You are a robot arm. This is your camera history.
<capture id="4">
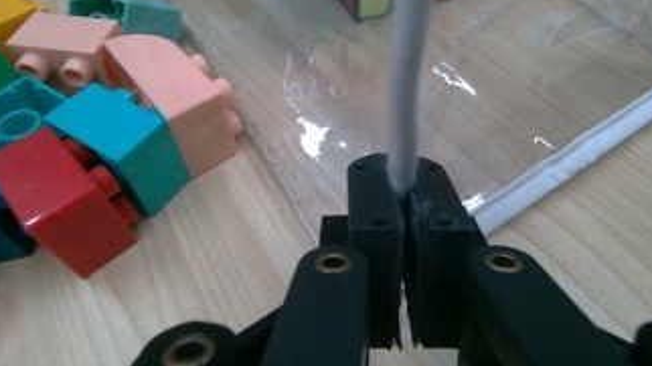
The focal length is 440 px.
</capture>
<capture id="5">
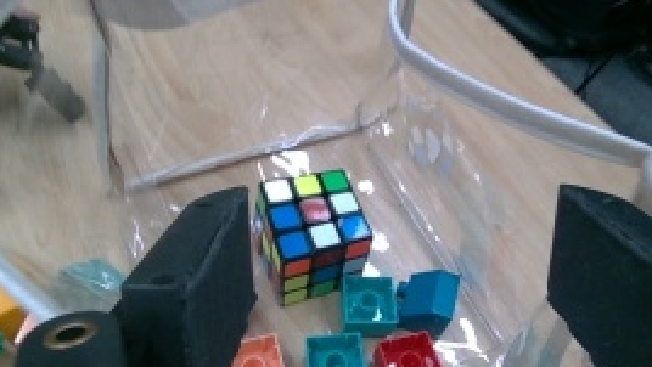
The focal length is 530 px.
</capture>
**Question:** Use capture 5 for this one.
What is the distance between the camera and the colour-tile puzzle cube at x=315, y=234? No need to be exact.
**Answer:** approx. 30 cm

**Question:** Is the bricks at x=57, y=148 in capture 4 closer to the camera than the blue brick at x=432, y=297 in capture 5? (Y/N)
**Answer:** Y

